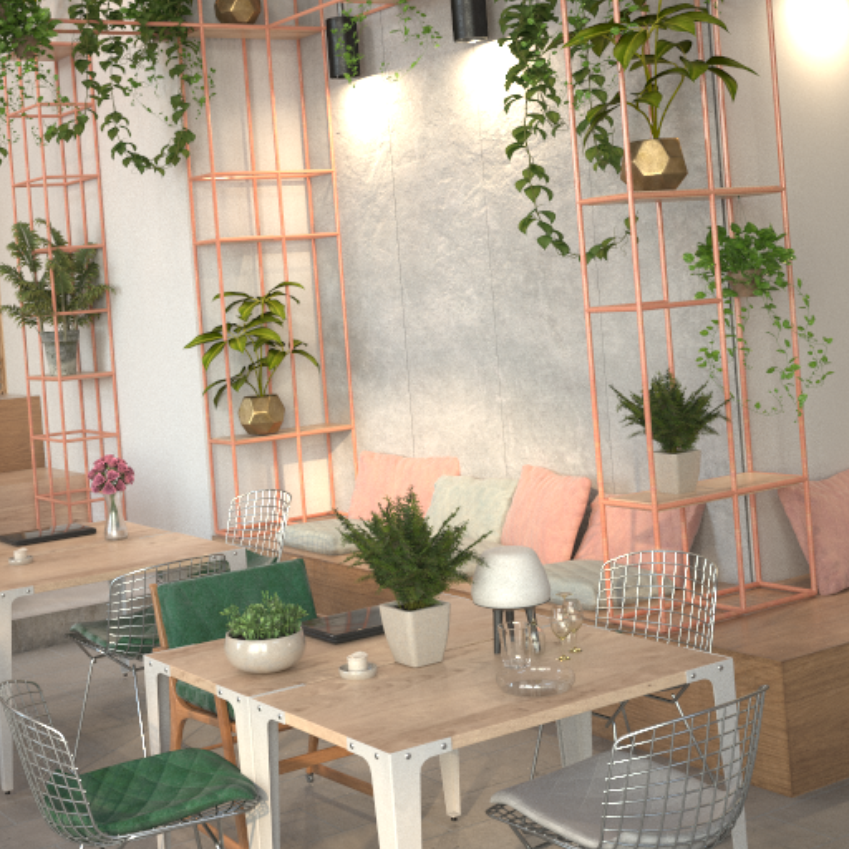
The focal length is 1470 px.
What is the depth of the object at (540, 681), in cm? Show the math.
Endpoints: (497, 683), (574, 677)
Actual size ≈ 21.4 cm
Apparent size = √((574 − 497)² + (683 − 677)²) = 77 px
Distance = focal length × actual size / apparent size = 1470 × 21.4 / 77 = 408.5 cm
